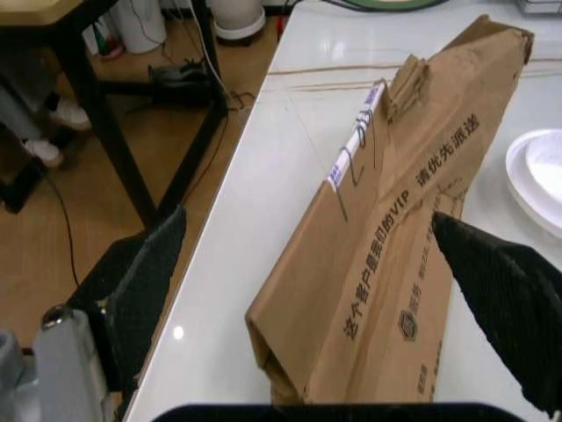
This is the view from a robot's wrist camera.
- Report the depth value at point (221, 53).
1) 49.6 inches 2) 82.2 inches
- 2
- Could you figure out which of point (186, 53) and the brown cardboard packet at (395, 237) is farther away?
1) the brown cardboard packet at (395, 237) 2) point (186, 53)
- 2
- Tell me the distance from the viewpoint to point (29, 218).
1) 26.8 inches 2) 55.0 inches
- 2
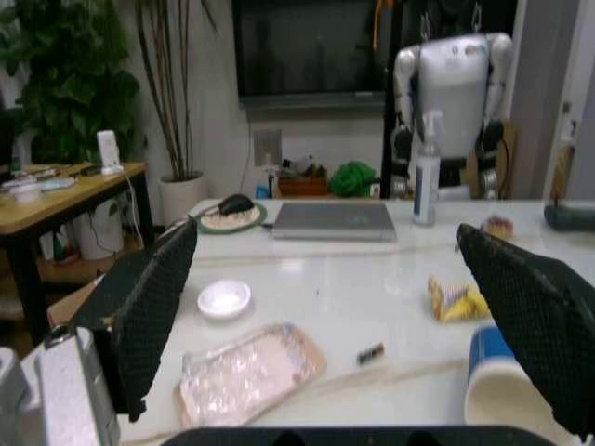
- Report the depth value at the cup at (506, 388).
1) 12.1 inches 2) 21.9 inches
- 1
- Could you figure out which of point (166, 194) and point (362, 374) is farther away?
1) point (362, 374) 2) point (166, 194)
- 2
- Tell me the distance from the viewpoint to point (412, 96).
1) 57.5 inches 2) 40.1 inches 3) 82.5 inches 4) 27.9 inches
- 2
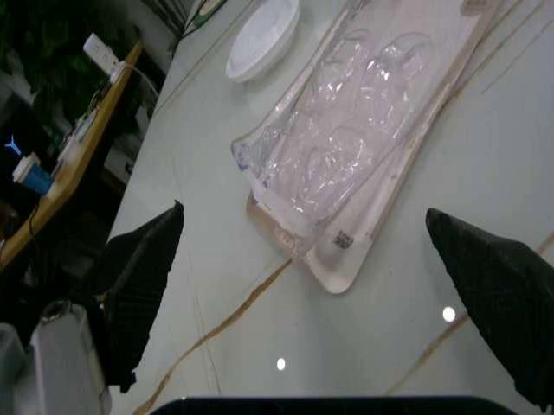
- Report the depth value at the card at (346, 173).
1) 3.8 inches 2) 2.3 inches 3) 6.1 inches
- 3
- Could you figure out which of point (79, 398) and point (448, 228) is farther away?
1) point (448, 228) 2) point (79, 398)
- 1
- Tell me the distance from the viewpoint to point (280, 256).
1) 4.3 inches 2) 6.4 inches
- 2
